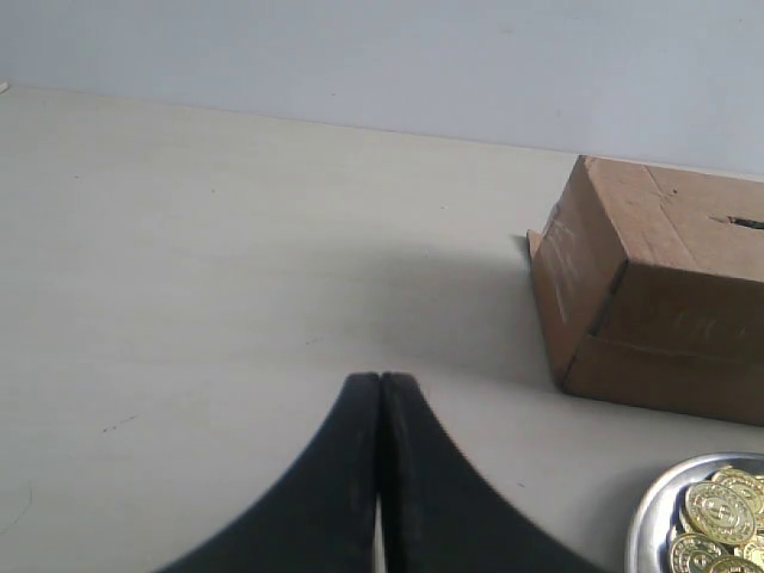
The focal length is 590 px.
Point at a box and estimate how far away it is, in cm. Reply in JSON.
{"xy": [669, 312], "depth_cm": 32.4}
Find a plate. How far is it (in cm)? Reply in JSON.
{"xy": [652, 513], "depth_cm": 29.4}
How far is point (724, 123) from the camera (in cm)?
67.0
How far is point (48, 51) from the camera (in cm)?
62.3
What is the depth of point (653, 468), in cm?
33.2
